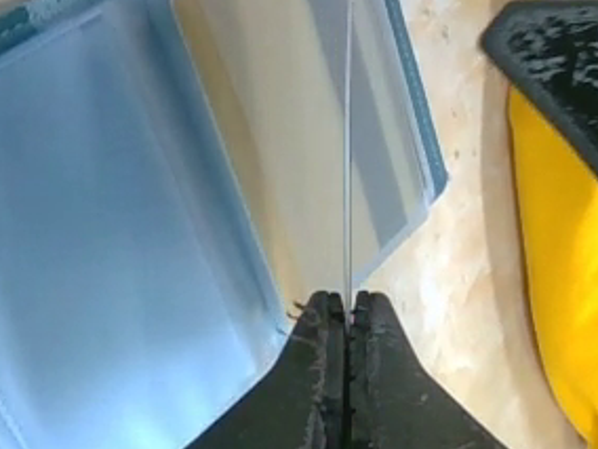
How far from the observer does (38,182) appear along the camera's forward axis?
0.163m

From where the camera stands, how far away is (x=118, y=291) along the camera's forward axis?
18.0cm

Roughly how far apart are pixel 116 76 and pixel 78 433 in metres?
0.068

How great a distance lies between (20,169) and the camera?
0.161m

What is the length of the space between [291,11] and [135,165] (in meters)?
0.052

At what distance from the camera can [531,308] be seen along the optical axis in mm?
318

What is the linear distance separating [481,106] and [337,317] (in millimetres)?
161

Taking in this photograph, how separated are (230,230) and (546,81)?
0.073 m

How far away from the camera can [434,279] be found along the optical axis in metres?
0.276

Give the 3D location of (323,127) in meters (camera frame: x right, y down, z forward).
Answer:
(0.006, -0.023, 0.214)

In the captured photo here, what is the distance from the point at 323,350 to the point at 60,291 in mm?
70

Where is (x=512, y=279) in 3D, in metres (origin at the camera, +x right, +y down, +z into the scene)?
(0.074, 0.019, 0.310)

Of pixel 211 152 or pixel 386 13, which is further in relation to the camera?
pixel 386 13

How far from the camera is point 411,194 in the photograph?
0.797 ft

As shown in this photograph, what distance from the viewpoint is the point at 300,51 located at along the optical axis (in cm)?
20.5

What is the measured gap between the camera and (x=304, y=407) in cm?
9.9

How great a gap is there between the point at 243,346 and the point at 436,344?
0.311 ft

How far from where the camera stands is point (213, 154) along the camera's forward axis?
19.2 cm

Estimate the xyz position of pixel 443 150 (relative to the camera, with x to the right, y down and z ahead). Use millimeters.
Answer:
(43, -22, 270)
